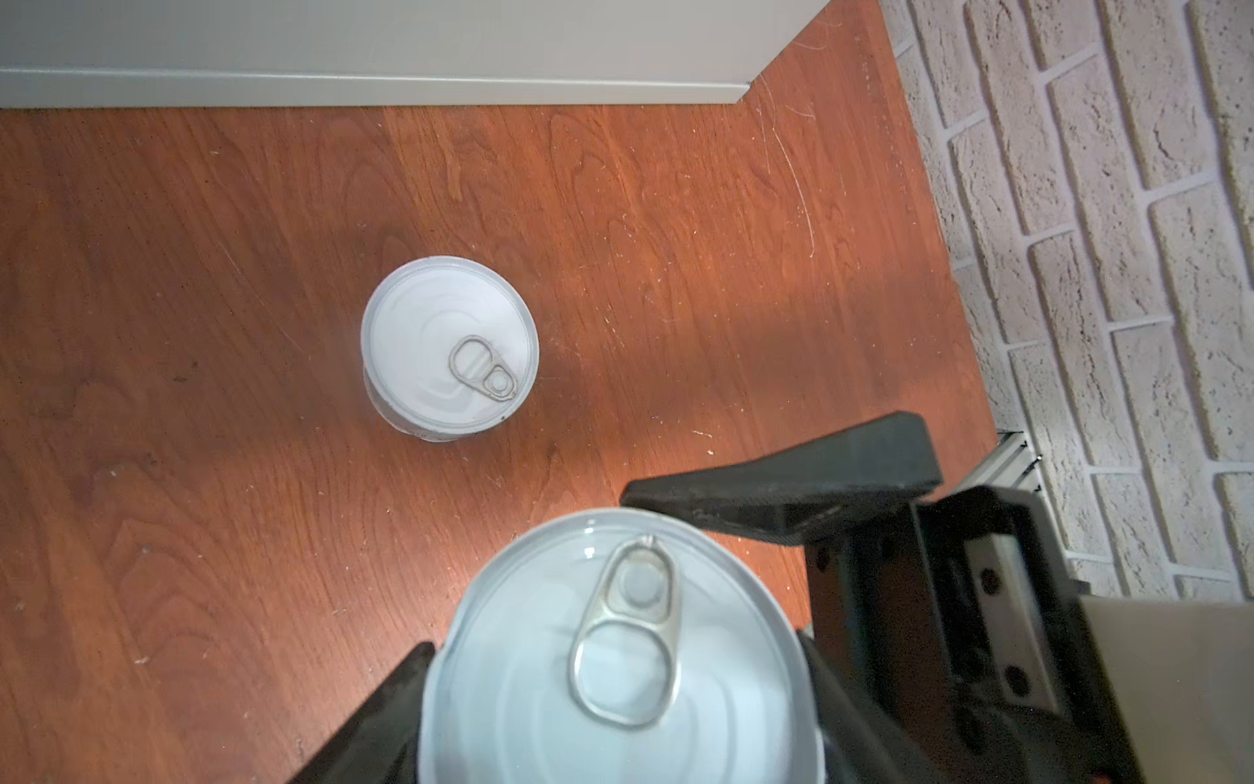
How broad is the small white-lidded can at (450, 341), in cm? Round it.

7 cm

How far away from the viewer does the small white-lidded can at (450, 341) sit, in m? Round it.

0.20 m

